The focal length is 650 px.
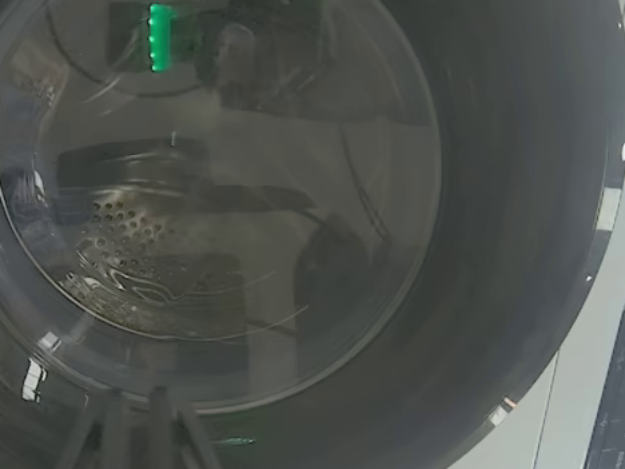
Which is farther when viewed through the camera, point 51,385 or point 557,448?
point 557,448

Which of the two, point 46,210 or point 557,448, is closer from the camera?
point 46,210

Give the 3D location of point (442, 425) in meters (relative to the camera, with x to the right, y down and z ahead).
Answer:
(0.084, 0.125, 0.438)

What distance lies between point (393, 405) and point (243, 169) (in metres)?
0.18

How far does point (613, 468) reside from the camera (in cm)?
55.9

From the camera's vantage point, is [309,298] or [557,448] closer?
[309,298]

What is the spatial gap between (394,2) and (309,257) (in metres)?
0.15

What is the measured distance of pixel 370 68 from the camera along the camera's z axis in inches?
15.76

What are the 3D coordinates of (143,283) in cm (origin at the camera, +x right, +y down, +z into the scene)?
(-11.0, 3.1, 42.2)

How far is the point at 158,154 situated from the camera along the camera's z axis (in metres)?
0.40

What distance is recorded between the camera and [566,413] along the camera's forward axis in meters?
0.53

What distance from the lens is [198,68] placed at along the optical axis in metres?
0.39

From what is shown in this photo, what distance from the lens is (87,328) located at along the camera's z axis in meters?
0.42

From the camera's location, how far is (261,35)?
1.279 feet

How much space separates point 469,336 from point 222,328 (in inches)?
6.08

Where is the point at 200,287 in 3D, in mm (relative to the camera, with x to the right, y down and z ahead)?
(-72, 35, 428)

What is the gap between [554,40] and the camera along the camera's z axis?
384mm

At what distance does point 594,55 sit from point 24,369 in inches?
14.79

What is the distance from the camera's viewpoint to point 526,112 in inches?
15.55

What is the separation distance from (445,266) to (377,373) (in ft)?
0.26

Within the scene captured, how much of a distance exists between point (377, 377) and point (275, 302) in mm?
82
